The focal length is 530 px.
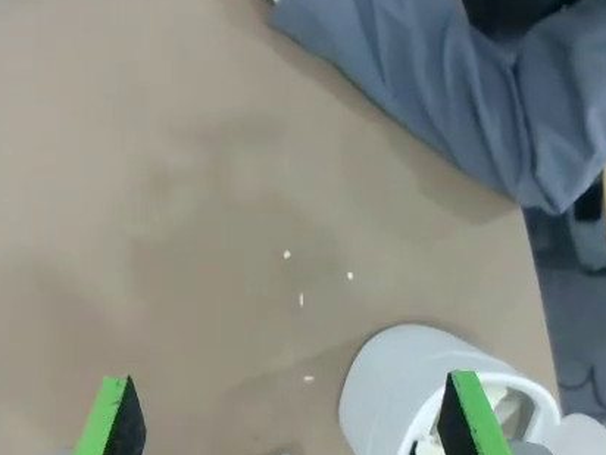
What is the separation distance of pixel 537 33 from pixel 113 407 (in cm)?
39.6

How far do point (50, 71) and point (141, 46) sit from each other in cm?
7.7

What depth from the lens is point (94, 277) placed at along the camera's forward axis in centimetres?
40.6

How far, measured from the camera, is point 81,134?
394mm

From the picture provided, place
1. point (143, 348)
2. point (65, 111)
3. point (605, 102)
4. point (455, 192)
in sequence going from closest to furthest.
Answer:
point (605, 102)
point (65, 111)
point (143, 348)
point (455, 192)

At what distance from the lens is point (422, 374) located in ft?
1.156

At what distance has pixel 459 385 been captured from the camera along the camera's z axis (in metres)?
0.122

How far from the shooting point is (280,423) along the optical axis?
44.6 cm

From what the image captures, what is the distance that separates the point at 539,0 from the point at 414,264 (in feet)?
0.875

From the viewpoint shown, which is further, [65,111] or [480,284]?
[480,284]

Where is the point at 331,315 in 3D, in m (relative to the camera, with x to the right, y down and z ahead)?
(0.024, 0.074, 0.446)

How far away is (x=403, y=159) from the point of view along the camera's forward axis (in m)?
0.446

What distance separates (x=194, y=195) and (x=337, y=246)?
0.124m

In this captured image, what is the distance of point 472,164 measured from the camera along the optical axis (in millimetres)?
425

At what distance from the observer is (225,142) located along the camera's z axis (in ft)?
1.368

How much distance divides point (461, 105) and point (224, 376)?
0.291 m

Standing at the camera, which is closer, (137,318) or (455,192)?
(137,318)

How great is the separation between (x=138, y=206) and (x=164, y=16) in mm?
153

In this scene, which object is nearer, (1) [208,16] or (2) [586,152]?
(2) [586,152]

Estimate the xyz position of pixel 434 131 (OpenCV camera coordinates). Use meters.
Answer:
(0.105, -0.078, 0.418)

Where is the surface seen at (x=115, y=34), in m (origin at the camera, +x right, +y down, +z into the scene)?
(-0.150, -0.154, 0.392)

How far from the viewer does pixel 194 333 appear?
1.396ft

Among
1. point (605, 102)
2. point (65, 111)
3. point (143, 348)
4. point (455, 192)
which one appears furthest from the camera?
point (455, 192)
